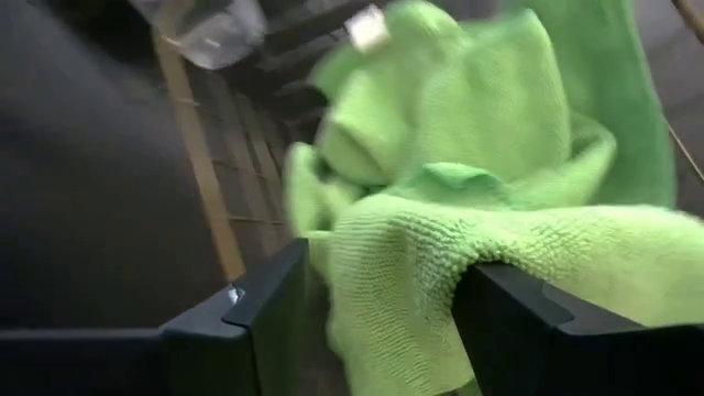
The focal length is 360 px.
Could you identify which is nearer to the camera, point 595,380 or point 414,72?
point 595,380

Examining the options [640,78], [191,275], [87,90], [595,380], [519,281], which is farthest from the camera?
[87,90]

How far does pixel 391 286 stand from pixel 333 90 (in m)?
0.151

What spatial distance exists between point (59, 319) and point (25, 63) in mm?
239

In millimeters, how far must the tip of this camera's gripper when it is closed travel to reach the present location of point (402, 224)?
14

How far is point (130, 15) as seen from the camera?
32.9cm

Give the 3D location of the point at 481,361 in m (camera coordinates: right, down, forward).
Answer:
(0.031, 0.039, 0.085)

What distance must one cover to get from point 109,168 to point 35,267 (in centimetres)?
9.8

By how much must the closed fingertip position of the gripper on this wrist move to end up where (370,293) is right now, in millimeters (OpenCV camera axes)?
(-4, 11, 2)

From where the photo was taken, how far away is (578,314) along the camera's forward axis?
63 mm

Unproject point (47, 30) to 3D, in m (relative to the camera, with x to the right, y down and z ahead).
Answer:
(-0.287, -0.157, 0.336)

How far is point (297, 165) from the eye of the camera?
224mm

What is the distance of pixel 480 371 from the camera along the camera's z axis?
8.6 cm

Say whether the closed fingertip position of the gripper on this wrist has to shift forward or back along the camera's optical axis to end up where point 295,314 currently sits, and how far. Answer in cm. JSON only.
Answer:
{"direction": "back", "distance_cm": 2.5}

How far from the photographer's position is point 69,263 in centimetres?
28.7

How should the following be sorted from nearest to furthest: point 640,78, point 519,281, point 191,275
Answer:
1. point 519,281
2. point 640,78
3. point 191,275

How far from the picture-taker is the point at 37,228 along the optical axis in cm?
29.6

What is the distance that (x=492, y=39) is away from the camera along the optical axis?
7.05 inches

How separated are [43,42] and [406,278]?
41.7 cm

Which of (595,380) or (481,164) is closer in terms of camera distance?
(595,380)

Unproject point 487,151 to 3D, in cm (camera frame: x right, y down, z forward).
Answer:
(7.0, -2.3, 18.2)

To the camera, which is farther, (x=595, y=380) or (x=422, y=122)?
(x=422, y=122)

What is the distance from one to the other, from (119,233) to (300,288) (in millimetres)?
264

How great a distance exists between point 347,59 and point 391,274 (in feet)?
0.503

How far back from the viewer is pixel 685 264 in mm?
98

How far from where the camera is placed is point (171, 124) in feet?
0.994

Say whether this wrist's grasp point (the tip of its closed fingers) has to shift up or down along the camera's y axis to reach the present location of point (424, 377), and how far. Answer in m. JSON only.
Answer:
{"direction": "down", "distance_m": 0.040}
